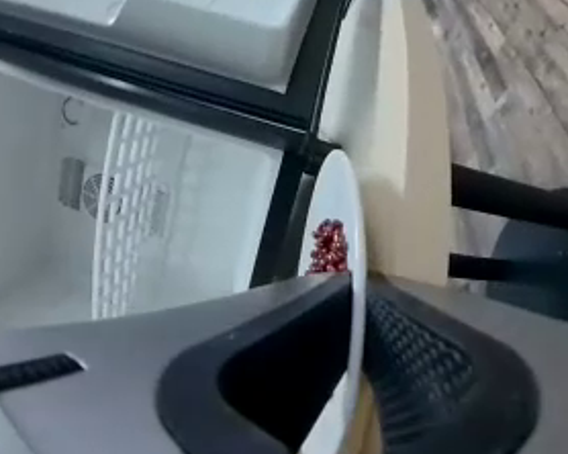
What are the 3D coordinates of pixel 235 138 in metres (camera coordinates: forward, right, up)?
(0.273, -0.045, 0.077)

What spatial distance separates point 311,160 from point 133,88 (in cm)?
15.7

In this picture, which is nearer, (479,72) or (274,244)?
(274,244)

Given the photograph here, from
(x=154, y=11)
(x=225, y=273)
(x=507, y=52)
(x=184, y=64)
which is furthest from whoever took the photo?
(x=507, y=52)

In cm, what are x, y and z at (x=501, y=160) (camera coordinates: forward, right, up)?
(90.7, 76.5, 19.7)

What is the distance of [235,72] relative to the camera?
0.226 m

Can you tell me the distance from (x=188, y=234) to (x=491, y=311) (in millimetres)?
509

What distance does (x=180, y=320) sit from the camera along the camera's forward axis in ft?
0.280

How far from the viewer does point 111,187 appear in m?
0.345

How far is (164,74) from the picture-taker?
21.8 centimetres

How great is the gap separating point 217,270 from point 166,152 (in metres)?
0.213

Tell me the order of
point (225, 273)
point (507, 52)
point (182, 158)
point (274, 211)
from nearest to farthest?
point (274, 211)
point (182, 158)
point (225, 273)
point (507, 52)

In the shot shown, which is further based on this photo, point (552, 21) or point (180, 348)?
point (552, 21)

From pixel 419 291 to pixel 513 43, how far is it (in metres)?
1.339

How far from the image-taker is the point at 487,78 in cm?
101.5

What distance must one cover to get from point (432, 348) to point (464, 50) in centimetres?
167.3

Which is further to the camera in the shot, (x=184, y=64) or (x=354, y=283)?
(x=184, y=64)

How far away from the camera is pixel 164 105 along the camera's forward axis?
0.234 m

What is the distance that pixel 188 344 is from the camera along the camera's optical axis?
76 millimetres

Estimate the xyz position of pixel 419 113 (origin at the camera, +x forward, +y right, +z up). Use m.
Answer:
(0.134, 0.066, 0.054)

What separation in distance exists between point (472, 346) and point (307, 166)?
232mm

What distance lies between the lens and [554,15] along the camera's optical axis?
628 mm

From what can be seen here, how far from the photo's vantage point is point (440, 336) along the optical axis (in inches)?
2.94
